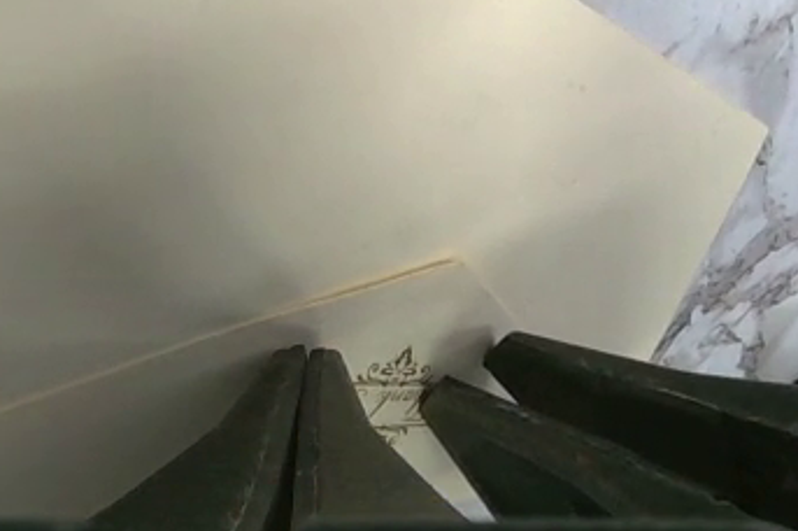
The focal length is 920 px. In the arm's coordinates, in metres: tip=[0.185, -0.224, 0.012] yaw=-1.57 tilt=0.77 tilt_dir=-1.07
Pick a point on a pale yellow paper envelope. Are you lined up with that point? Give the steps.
Pale yellow paper envelope: at (164, 78)
Where the gripper would land if lowered straight down: (288, 357)
Offset right in the picture ≈ -0.019 m
Offset up in the picture ≈ 0.053 m
Picture right, in the arm's axes = (cos(yaw), sin(yaw)) = (cos(-1.57), sin(-1.57)) = (0.001, -1.000)
Picture up, in the arm's axes = (-sin(yaw), cos(yaw)) = (1.000, 0.001)
Move = offset right × picture right + offset up × picture up = -0.019 × (0.001, -1.000) + 0.053 × (1.000, 0.001) = (0.053, 0.019) m
Goal = tip + move = (0.185, -0.224) + (0.053, 0.019) = (0.238, -0.205) m
Length of the move = √(0.053² + 0.019²) = 0.056 m
Lined up (within 0.02 m)? 0.056 ≥ 0.02, so no
